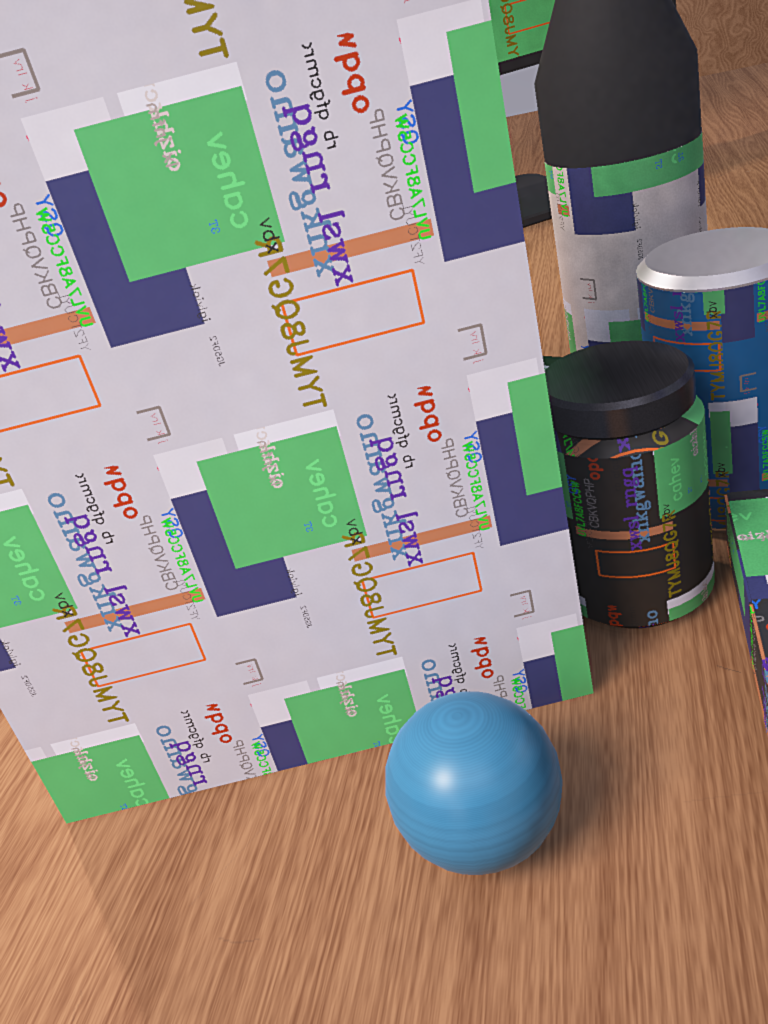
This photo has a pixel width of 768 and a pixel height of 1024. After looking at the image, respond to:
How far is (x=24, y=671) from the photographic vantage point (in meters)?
0.334

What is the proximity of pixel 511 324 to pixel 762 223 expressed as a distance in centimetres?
58.7

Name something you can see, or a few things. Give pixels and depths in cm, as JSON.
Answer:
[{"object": "jar", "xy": [634, 481], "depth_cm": 35.1}]

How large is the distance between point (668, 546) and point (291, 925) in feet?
0.632

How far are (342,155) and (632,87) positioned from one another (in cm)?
22.3

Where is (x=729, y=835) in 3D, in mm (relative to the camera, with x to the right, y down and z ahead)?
(109, 102, 301)

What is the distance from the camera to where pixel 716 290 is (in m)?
0.373

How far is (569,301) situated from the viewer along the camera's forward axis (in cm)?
50.3

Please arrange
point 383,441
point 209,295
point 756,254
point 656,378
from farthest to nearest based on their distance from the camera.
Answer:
point 756,254 > point 656,378 > point 383,441 > point 209,295

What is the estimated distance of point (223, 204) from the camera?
0.265 m

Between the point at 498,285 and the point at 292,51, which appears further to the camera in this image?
the point at 498,285

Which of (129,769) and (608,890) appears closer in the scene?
(608,890)

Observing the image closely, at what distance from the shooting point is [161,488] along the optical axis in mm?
305

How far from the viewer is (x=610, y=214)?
1.497ft

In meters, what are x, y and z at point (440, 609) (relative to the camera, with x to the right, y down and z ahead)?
(0.020, 0.035, 0.340)

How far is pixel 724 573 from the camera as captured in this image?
411 mm

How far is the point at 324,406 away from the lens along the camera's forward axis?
0.975 ft

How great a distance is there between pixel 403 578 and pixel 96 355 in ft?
0.410
